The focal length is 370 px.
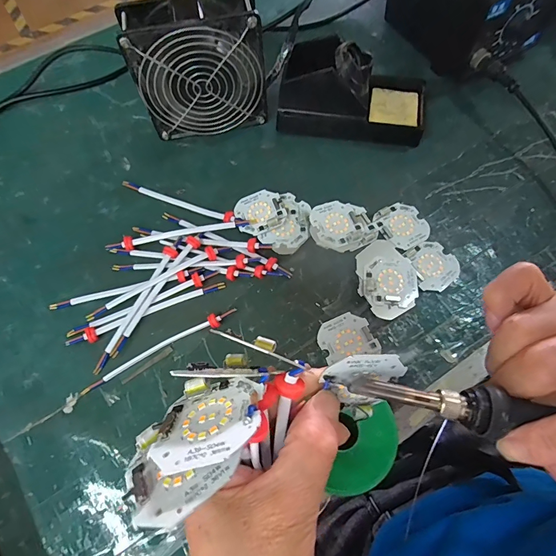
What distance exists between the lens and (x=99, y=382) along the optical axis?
308mm

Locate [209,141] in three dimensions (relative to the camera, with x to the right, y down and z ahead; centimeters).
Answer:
(-7.5, -15.0, 40.4)

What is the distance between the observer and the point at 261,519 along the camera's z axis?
0.146m

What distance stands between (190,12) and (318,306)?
265 mm

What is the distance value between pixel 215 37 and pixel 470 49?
263mm

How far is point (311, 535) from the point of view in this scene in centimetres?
14.6

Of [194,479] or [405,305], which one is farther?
[405,305]

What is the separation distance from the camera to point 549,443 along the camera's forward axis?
0.497ft

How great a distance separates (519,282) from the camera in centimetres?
18.8

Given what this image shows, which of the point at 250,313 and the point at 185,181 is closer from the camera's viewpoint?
the point at 250,313

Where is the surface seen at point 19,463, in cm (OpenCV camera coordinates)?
(-20.2, 14.6, 28.8)

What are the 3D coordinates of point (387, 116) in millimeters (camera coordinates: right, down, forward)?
(115, -169, 384)

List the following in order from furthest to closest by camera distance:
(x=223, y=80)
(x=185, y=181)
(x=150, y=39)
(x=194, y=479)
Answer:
(x=185, y=181), (x=223, y=80), (x=150, y=39), (x=194, y=479)

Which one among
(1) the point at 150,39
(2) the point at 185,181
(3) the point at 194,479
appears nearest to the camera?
(3) the point at 194,479

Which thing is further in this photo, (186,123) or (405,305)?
(186,123)

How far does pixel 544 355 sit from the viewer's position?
0.165 metres

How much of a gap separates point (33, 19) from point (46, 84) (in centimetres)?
164.5

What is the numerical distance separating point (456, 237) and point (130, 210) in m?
0.321

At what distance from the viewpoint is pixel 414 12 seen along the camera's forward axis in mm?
410

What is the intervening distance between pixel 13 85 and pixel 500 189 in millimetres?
557

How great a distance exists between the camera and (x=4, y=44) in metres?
1.553

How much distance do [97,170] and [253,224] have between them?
0.184 meters

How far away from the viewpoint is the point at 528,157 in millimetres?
383
